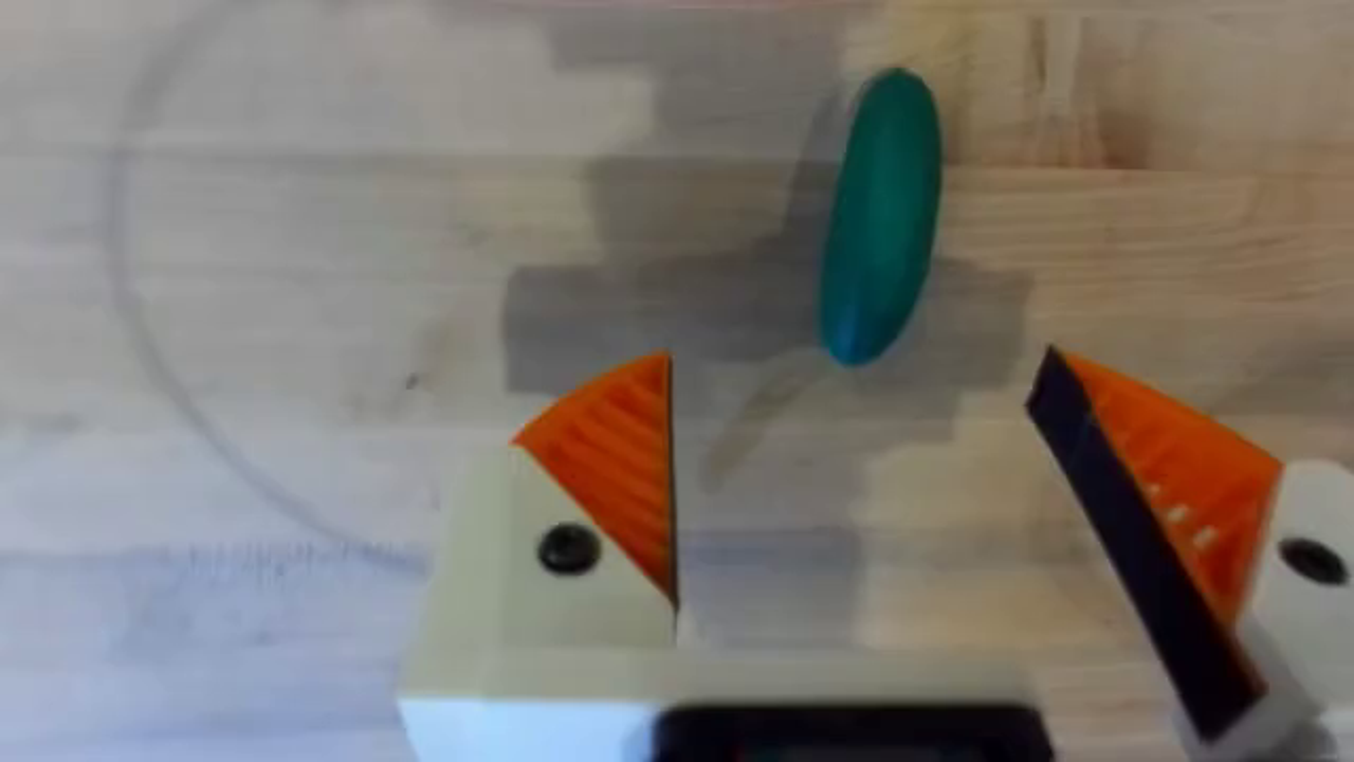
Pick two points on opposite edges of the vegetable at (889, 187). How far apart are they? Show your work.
True size ≈ 9.1 cm
Opposite edges: (854, 365), (912, 72)
Apparent size = √((912 - 854)² + (365 - 72)²) = 299 px
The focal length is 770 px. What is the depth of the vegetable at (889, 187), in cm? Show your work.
Distance = focal length · true size / apparent size = 770 · 9.1 / 299 = 23.4 cm
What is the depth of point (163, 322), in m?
0.252
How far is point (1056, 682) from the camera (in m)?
0.318
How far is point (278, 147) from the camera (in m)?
0.242
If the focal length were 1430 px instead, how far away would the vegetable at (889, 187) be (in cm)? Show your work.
Distance = focal length · true size / apparent size = 1430 · 9.1 / 299 = 43.5 cm
